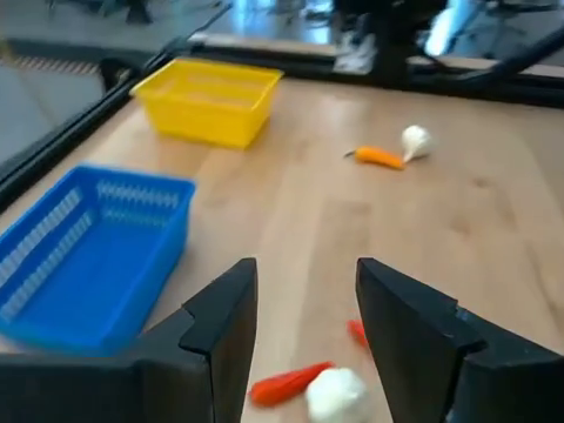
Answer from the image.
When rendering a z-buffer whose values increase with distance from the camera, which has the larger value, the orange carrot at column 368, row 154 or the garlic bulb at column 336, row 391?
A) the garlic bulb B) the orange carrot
B
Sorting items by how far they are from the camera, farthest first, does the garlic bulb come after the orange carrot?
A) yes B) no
A
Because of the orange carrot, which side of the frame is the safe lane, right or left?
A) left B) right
A
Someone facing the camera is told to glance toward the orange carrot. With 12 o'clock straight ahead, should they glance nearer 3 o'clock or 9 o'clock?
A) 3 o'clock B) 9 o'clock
B
